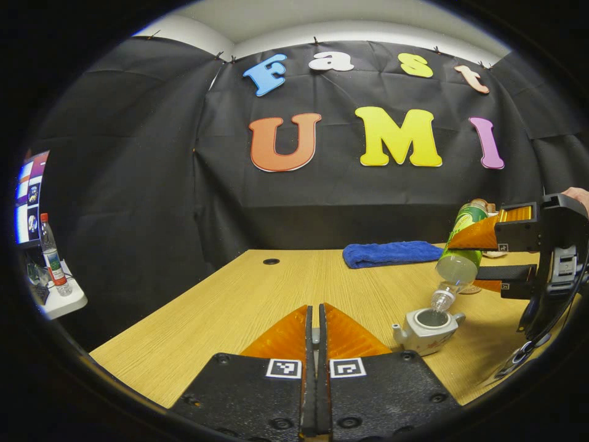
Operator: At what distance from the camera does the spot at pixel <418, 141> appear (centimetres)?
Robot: 58.4 cm.
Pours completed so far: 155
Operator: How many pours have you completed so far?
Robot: I have completed 155 pours so far.
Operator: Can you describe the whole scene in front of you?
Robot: I see a light wooden table in front of a black curtain decorated with large colourful letters. A second gripper on the right is tipping a bottle with a green label over a small grey pot, and a blue cloth lies further back. My own black and orange gripper fingers are at the bottom of the view.
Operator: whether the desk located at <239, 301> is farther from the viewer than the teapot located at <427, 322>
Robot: Yes.
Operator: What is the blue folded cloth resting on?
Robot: The blue cloth is on the light wooden table.
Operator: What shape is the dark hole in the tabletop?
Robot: Round, looking oval from this angle
